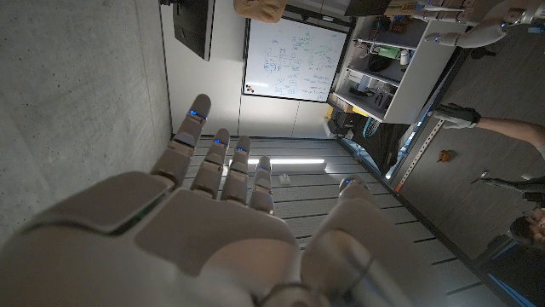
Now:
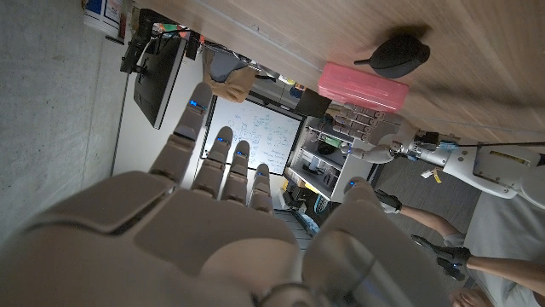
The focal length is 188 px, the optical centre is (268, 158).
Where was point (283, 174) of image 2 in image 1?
[328, 101]
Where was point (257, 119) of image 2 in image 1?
[296, 41]
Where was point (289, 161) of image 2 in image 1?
[334, 85]
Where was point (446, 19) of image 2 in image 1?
out of view
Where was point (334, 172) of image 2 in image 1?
[388, 90]
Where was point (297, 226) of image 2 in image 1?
[343, 153]
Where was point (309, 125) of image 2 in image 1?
[358, 37]
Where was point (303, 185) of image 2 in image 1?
[350, 110]
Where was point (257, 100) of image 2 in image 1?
[295, 15]
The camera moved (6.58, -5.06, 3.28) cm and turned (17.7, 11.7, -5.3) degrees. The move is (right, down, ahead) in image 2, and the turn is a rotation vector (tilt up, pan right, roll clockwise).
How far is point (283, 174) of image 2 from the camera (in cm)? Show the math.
In image 1: (328, 101)
Lens distortion: small
Corrected for the turn = (328, 101) rotated by (-17.7, -11.7, 5.3) degrees = (288, 165)
Parallax in y = 165 − 174 = -9 px, too small to triangulate
Depth ≈ 287.3 cm
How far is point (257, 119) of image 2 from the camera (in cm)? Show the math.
In image 1: (296, 41)
Lens distortion: small, but non-square pixels can throw off triangulation
Depth ≈ 236.7 cm
